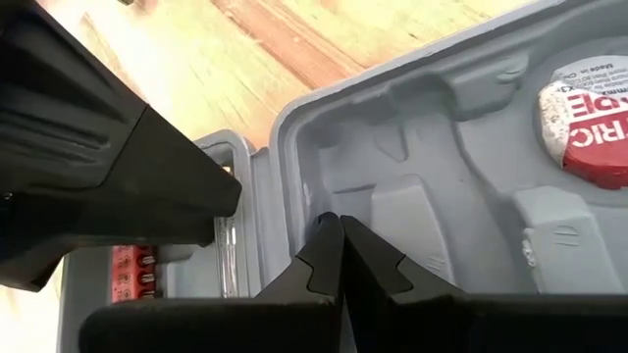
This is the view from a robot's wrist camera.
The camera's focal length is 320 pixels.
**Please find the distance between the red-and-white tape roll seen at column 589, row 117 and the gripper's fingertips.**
7.8 cm.

